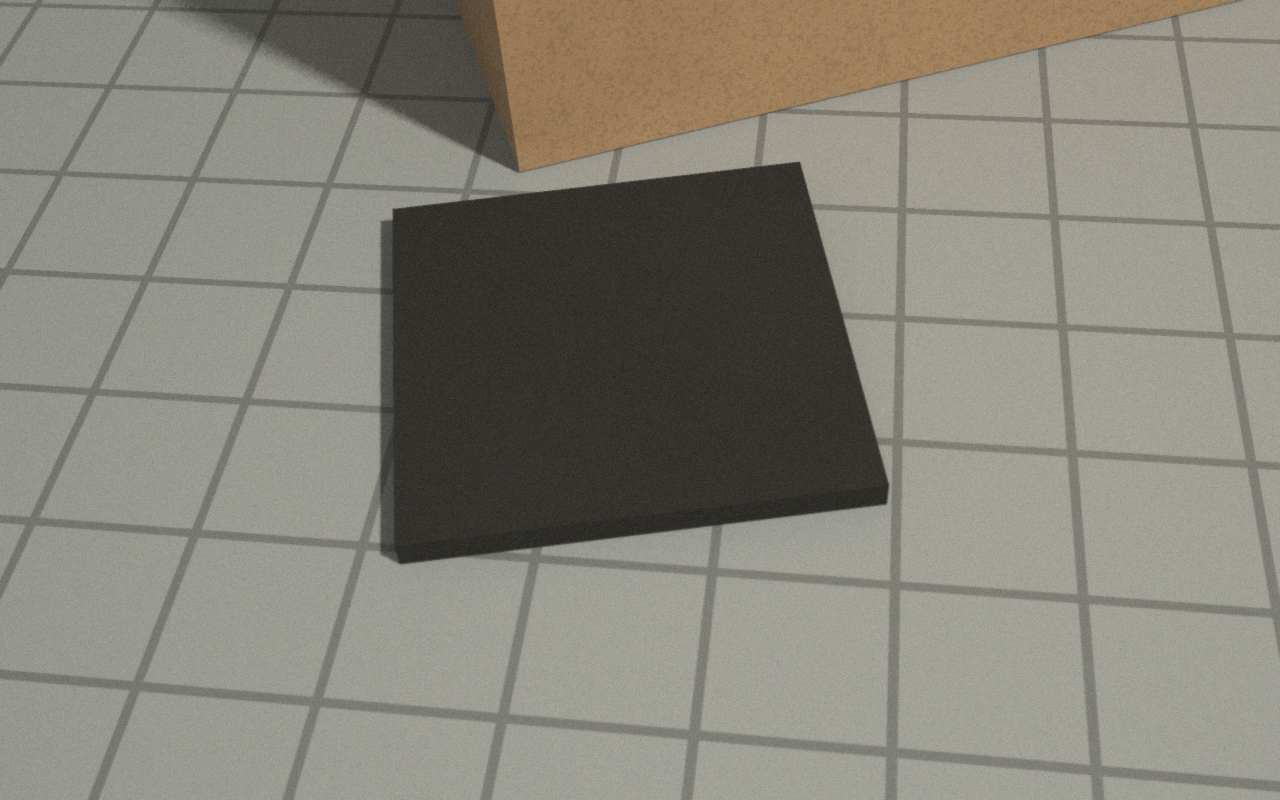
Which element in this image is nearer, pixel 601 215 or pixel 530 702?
pixel 530 702

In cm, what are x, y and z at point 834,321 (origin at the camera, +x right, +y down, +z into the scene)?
(4.6, -1.8, 35.1)

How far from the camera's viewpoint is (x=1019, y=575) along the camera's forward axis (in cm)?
31.2

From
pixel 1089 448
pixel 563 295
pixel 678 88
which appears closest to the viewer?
pixel 1089 448

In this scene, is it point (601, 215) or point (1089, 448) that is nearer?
point (1089, 448)

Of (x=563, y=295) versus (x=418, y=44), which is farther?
(x=418, y=44)

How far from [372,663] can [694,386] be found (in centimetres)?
9.5

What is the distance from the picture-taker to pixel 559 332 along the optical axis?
0.354m

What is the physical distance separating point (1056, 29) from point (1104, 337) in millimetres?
112

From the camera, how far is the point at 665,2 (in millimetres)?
375

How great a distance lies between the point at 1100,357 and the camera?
34.9 cm

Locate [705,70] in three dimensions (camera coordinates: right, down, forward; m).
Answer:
(0.017, -0.087, 0.395)

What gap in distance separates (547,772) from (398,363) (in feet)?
0.356

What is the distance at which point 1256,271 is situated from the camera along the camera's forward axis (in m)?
0.364

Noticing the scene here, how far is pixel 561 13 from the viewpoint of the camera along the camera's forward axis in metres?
0.369

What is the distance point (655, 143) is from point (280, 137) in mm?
105

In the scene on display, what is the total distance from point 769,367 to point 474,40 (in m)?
0.150

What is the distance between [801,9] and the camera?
38.9cm

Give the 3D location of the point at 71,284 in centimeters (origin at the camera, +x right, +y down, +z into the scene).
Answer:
(-14.6, -3.0, 38.4)

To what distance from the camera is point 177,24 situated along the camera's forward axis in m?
0.455

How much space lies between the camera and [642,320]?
0.355 m

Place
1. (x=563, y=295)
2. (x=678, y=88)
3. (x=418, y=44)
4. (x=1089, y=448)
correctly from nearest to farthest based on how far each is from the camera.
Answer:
(x=1089, y=448), (x=563, y=295), (x=678, y=88), (x=418, y=44)

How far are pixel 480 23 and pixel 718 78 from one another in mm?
66
